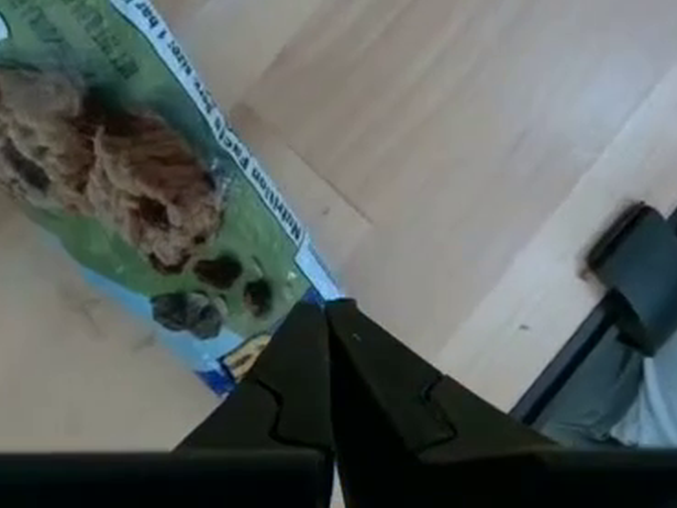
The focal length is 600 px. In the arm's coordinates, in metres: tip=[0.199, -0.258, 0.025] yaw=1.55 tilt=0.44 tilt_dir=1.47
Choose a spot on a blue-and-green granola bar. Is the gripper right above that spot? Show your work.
Blue-and-green granola bar: at (76, 138)
Where the gripper would land: (272, 275)
Offset right in the image ≈ -0.036 m
Offset up in the image ≈ 0.032 m
Image right, in the arm's axes = (cos(yaw), sin(yaw)) = (cos(1.55), sin(1.55)) = (0.021, 1.000)
Image up, in the arm's axes = (-sin(yaw), cos(yaw)) = (-1.000, 0.021)
Move = offset right × image right + offset up × image up = -0.036 × (0.021, 1.000) + 0.032 × (-1.000, 0.021) = (-0.033, -0.035) m
Goal = tip + move = (0.199, -0.258) + (-0.033, -0.035) = (0.166, -0.293) m
Distance to move = √((-0.033)² + (-0.035)²) = 0.048 m
Lined up (within 0.02 m)? 0.048 ≥ 0.02, so no
